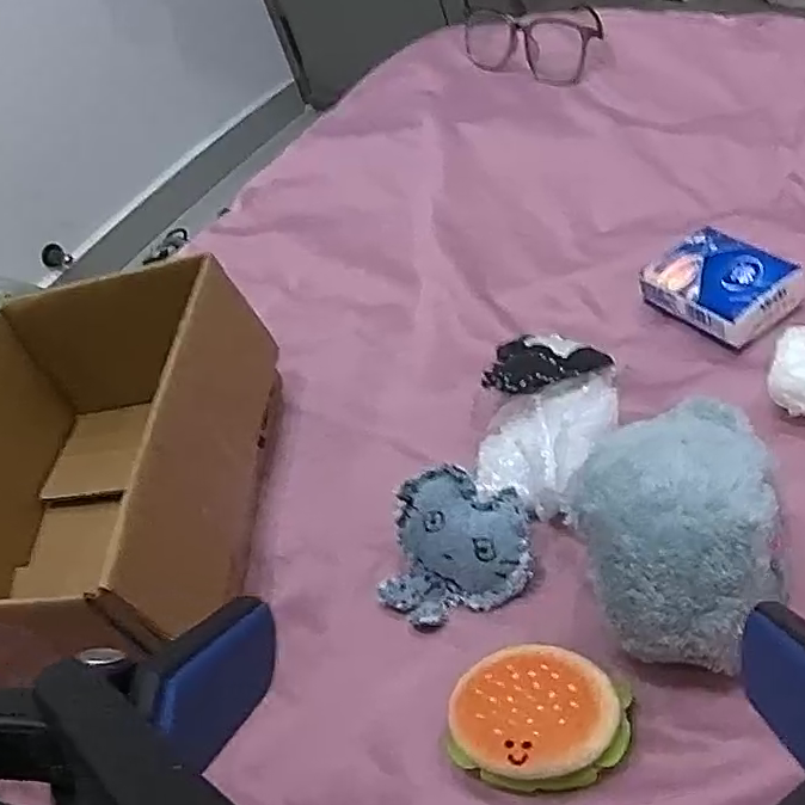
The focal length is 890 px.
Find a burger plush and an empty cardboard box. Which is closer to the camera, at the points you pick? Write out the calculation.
Burger plush: at (539, 720), depth ≈ 28.6 cm
Empty cardboard box: at (100, 469), depth ≈ 47.4 cm
Comparison: 28.6 < 47.4
Closer to the camera: burger plush
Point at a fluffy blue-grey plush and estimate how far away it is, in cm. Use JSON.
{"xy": [680, 553], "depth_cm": 27.1}
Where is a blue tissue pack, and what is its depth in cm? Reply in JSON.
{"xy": [724, 284], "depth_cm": 42.4}
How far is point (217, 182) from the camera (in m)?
1.688
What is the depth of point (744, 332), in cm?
41.4
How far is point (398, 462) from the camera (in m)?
0.426
